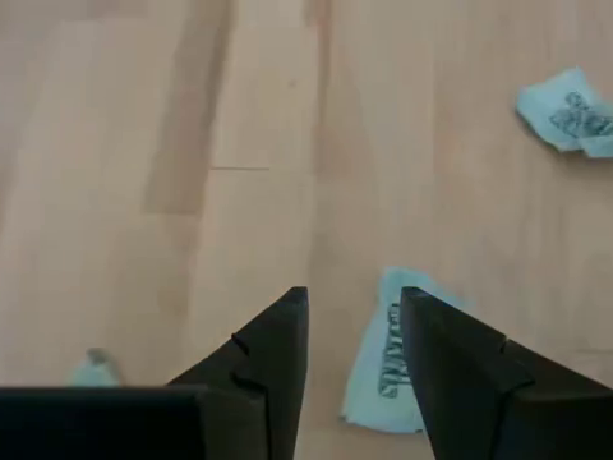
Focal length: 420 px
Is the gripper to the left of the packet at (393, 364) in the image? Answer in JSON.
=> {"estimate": true}
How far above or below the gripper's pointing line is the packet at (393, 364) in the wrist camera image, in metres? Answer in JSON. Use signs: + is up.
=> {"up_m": -0.039}
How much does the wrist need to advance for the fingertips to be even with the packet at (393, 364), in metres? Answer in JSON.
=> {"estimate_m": 0.025}
